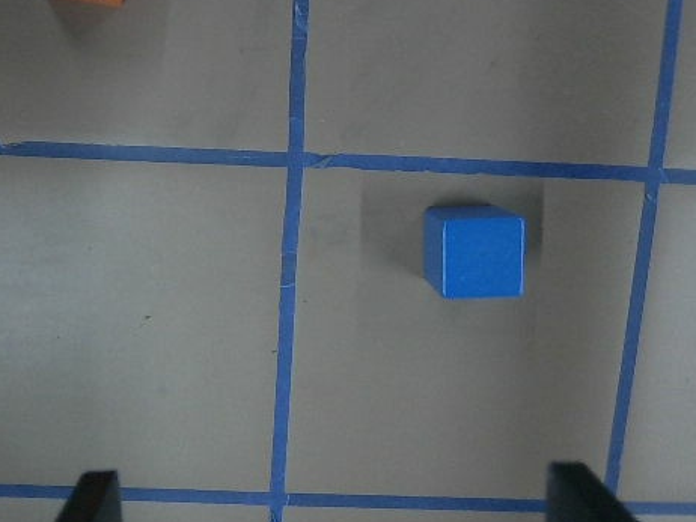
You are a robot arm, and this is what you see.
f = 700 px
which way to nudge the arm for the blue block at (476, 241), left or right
Right
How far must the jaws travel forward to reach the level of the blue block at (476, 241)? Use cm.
25.7 centimetres
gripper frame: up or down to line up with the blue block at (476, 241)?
Up
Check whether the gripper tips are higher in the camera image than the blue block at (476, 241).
No
